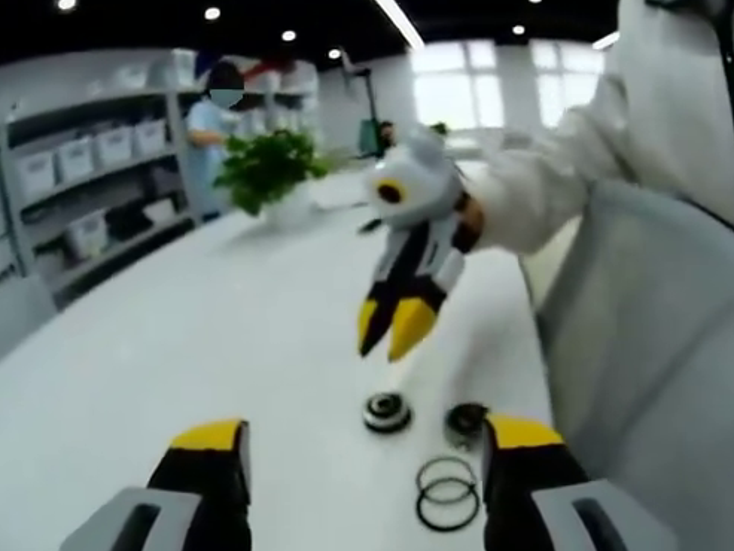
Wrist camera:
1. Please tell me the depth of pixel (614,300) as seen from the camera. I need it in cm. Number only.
22.2
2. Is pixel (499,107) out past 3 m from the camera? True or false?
True.
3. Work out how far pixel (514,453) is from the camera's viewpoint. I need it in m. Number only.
0.078
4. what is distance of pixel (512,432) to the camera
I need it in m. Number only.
0.089
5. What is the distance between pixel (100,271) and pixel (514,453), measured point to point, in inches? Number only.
102.3
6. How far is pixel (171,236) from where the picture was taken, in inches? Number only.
91.0
